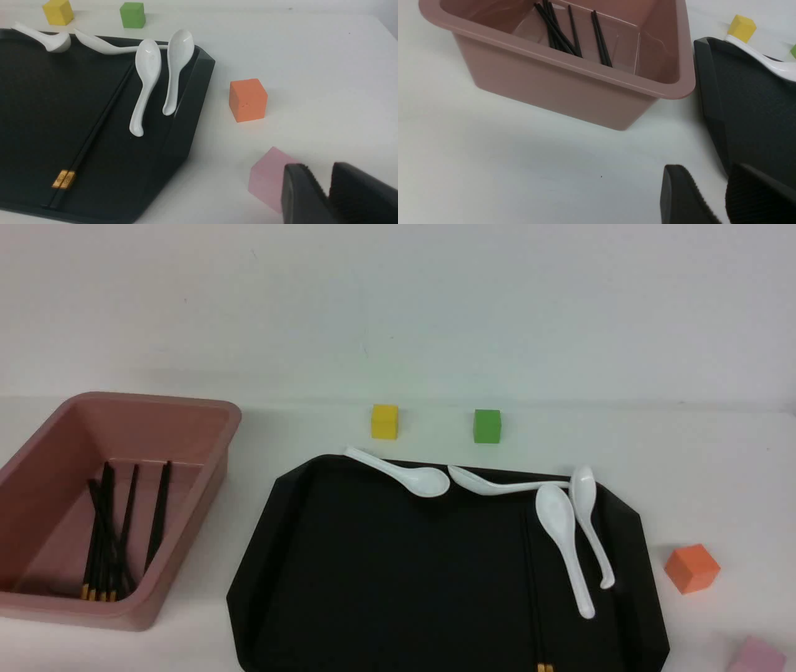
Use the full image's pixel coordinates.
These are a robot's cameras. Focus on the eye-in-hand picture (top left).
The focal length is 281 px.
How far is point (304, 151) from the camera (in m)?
0.291
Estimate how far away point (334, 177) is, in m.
0.109
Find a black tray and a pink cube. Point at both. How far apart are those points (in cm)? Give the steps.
Black tray: pixel (37, 102), depth ~ 35.2 cm
Pink cube: pixel (267, 180), depth ~ 23.4 cm
Difference in the image plane ~ 26.7 cm
Depth difference = 35.2 - 23.4 = 11.8 cm
Total distance = sqrt(difference in the image plane**2 + depth difference**2) = sqrt(26.7**2 + 11.8**2) = 29.2 cm
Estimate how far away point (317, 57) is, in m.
0.419
